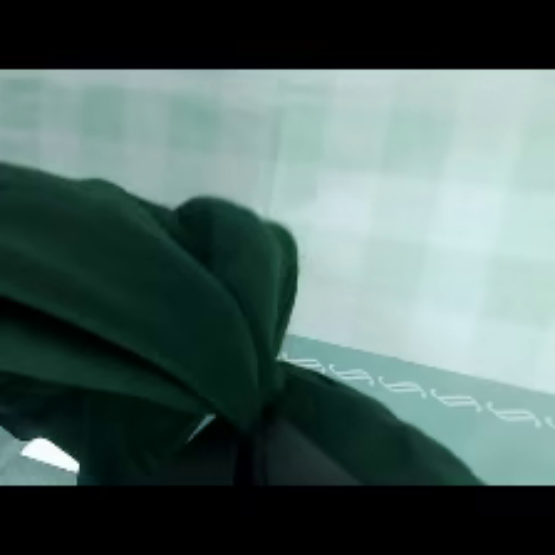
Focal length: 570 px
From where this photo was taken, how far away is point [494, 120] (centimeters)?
35.5
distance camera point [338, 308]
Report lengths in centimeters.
41.1
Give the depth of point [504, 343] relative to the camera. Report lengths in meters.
0.374
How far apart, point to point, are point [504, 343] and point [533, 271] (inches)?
2.0
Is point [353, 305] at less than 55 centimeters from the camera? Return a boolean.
true
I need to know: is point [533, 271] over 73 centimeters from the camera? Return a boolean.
false
